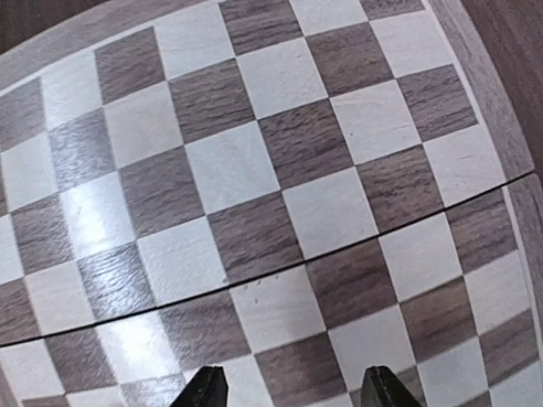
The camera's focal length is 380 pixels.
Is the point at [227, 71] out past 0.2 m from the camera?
No

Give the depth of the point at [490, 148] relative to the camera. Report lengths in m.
Approx. 0.143 m

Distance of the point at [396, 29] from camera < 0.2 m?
Yes

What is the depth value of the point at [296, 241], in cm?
Approx. 14.3 cm

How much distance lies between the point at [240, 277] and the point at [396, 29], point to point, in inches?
Approx. 4.9 in

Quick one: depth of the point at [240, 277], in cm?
Approx. 14.2 cm

